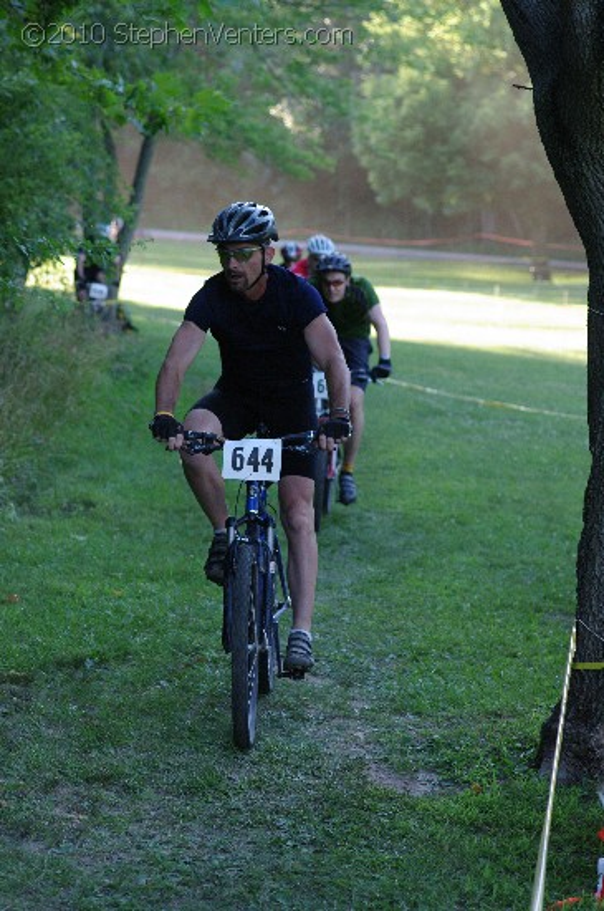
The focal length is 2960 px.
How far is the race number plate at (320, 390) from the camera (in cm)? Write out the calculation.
Opposite edges: (317, 370), (321, 415)
Actual span: about 32.5 cm
Span in pixels = sqrt((321 - 317)^2 + (415 - 370)^2) = 45 px
Distance from the camera = focal length * actual span / span in pixels = 2960 * 32.5 / 45 = 2137.8 cm
